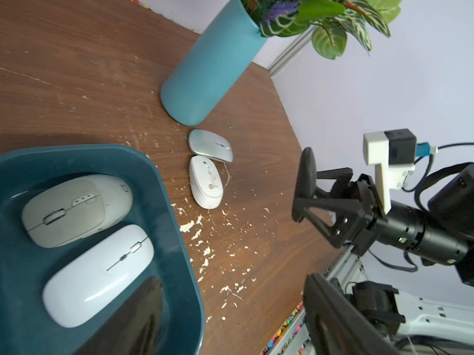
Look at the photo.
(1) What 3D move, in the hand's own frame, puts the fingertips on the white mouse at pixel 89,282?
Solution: It's 13.8 centimeters left, 9.8 centimeters down and 7.2 centimeters forward in the gripper's frame.
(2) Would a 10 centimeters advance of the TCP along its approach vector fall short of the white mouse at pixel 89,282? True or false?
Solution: false
